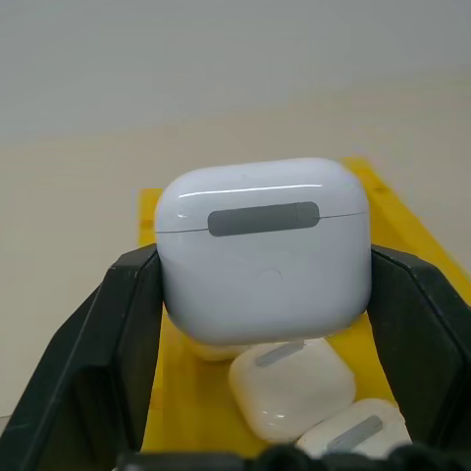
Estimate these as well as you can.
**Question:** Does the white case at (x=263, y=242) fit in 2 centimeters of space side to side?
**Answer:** No.

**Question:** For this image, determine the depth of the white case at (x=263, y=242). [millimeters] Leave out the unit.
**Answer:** 86

